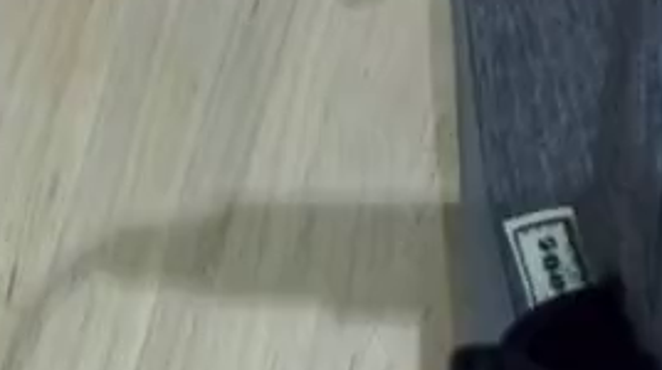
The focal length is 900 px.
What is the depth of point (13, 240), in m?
0.258
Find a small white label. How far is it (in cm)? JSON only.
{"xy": [542, 235], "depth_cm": 19.7}
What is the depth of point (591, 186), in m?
0.189
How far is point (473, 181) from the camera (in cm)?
21.1
